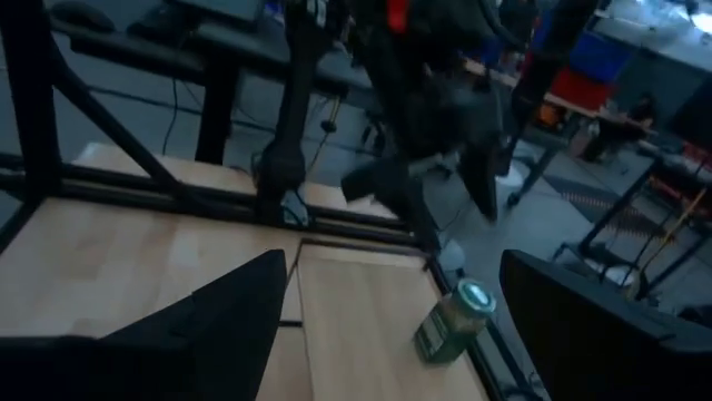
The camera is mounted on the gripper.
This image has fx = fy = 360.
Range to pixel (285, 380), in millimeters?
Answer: The camera is 501 millimeters from pixel (285, 380).
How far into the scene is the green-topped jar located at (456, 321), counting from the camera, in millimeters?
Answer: Somewhere near 378 millimeters.
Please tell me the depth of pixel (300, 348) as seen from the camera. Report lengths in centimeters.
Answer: Roughly 54.8 centimeters.
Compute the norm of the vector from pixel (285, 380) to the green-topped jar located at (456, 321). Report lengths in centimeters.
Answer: About 26.8 centimeters.
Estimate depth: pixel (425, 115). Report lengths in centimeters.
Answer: Looks like 32.8 centimeters.
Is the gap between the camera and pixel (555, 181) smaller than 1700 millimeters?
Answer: No
